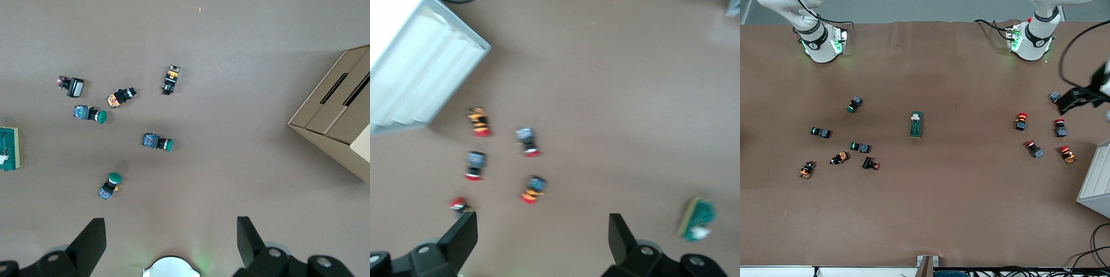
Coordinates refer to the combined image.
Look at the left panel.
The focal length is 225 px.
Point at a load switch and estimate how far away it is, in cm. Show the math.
Pixel: (8, 149)
Edges: (9, 127), (9, 170)
Size in the image = 170 - 127 = 43 px
Physical size ~ 12.2 cm
Distance from the camera = focal length * physical size / size in the image = 225 * 12.2 / 43 = 63.8 cm
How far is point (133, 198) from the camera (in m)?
0.682
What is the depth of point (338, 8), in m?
0.565
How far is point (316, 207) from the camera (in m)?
0.687
